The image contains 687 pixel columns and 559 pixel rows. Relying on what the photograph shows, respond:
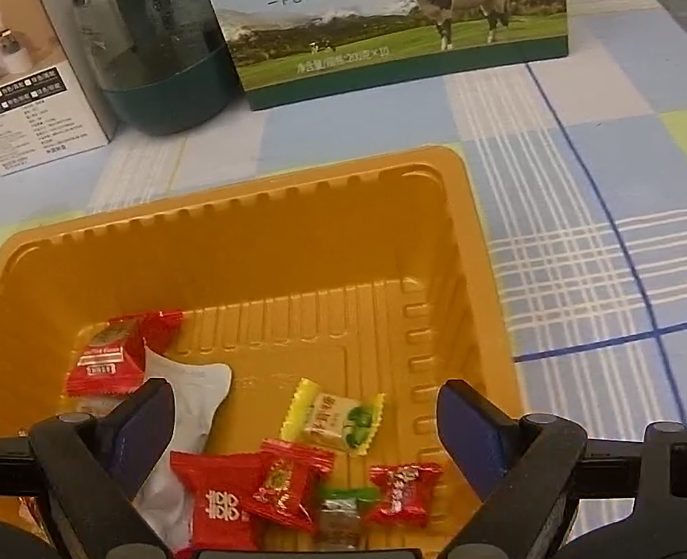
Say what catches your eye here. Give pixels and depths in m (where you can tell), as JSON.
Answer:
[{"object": "checked tablecloth", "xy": [659, 211], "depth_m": 0.312}, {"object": "small red candy", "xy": [405, 492], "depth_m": 0.229}, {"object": "red square candy", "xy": [288, 484], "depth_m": 0.237}, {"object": "red packet", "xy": [117, 355], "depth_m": 0.281}, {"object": "white packet", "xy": [183, 398]}, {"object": "orange tray", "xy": [230, 226], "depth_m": 0.301}]

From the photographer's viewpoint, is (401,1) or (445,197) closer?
(445,197)

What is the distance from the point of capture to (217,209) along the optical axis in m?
0.295

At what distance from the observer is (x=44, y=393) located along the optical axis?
1.008ft

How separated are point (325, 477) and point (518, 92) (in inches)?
12.49

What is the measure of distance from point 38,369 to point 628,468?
31.9cm

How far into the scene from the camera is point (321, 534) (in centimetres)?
23.2

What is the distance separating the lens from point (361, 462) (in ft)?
0.844

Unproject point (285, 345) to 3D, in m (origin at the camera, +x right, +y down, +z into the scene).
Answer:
(-0.031, 0.035, 0.309)

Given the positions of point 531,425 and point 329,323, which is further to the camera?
point 329,323

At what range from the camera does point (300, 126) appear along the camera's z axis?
1.476 ft

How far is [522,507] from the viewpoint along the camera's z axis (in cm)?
7.0

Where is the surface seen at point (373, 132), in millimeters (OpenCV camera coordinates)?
(23, -108, 423)

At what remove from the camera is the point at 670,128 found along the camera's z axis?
1.165 ft

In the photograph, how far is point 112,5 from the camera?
1.267 feet

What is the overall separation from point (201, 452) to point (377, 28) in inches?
13.14

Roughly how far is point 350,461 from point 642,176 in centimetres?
24.9

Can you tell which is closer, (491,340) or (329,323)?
(491,340)
